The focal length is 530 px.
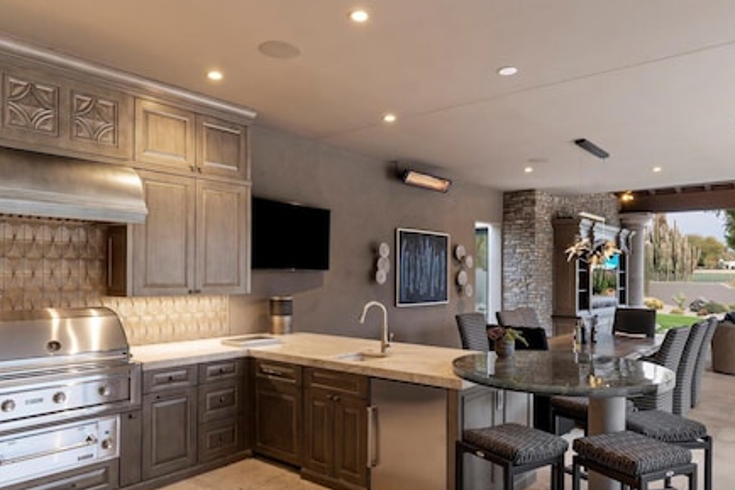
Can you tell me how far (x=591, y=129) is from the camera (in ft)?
16.9

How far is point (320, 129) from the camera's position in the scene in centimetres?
516

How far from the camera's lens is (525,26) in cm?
300

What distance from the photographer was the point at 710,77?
146 inches

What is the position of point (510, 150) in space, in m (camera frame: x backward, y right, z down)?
(-5.98, 1.64, -1.07)

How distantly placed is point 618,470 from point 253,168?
12.8ft

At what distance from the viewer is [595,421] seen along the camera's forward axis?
2.79 meters

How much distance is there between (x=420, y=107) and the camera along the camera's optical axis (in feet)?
14.8

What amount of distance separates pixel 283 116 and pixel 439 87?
1488mm

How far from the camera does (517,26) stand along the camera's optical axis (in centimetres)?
300

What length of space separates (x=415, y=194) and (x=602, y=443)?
4.79m

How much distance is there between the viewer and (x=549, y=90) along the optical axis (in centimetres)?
404

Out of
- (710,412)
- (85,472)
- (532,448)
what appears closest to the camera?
(532,448)

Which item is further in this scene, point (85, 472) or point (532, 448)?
point (85, 472)

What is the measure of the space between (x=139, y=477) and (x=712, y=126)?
5694 mm

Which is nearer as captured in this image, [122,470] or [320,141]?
[122,470]

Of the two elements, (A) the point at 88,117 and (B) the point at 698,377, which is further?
(B) the point at 698,377

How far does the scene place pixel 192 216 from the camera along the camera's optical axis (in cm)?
411

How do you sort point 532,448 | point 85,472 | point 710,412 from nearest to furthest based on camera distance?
point 532,448, point 85,472, point 710,412

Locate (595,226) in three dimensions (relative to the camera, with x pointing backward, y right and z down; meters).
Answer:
(-9.25, 4.07, -0.33)

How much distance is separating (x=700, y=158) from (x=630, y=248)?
16.9 ft

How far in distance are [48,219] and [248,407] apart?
1.92 m

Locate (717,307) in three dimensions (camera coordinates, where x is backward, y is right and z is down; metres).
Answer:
(-12.78, 8.78, 1.58)
